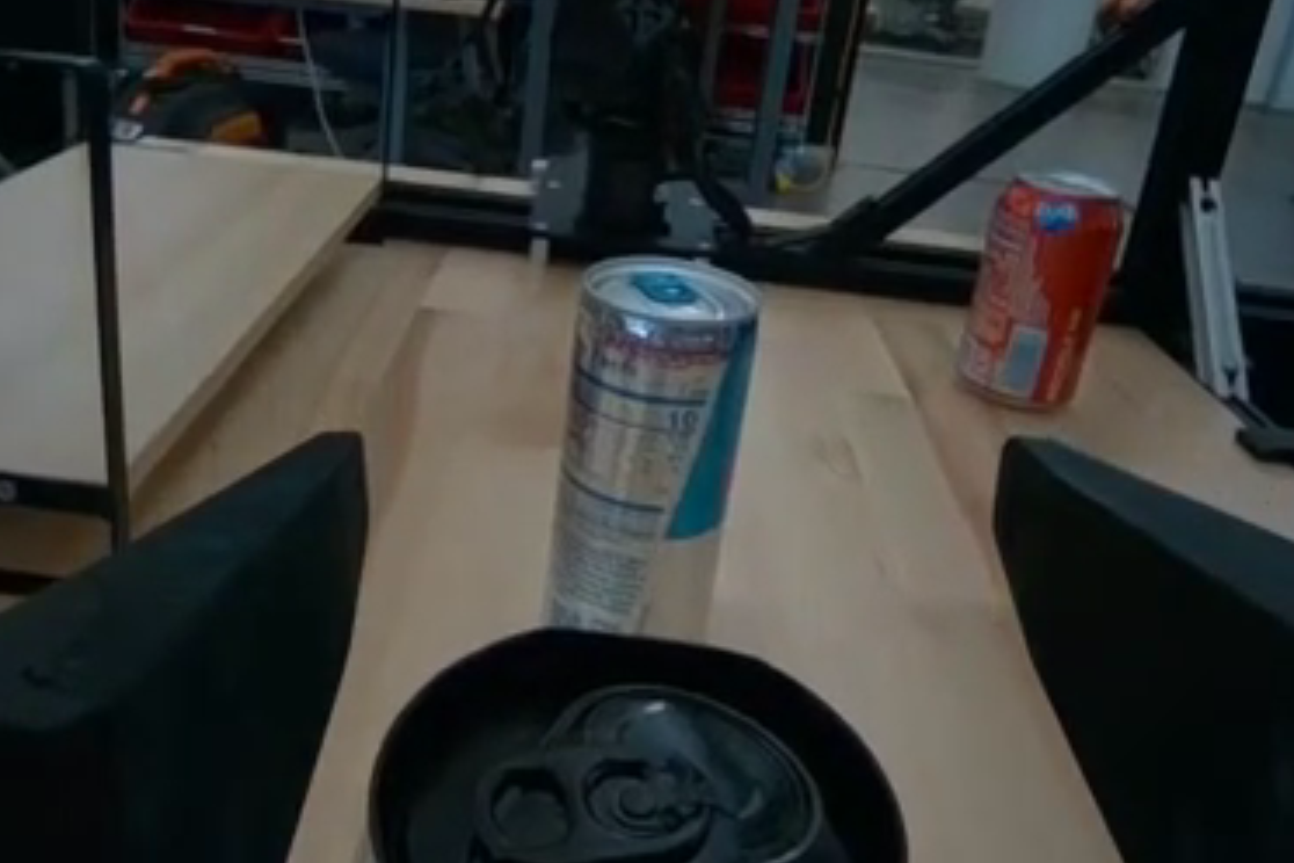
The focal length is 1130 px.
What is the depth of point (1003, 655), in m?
0.402
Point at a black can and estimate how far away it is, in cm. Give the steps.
Position in the image: (620, 777)
Opposite edges: (373, 774), (881, 774)
Span in the image = 881 - 373 = 508 px
Real span ≈ 5.3 cm
Distance = focal length · real span / span in the image = 1130 · 5.3 / 508 = 11.8 cm
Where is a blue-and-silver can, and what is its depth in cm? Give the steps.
Position in the image: (666, 311)
Opposite edges: (567, 437), (737, 456)
Span in the image = √((737 - 567)² + (456 - 437)²) = 171 px
Real span ≈ 5.0 cm
Distance = focal length · real span / span in the image = 1130 · 5.0 / 171 = 33.0 cm
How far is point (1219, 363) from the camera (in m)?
0.681
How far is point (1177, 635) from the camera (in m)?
0.082
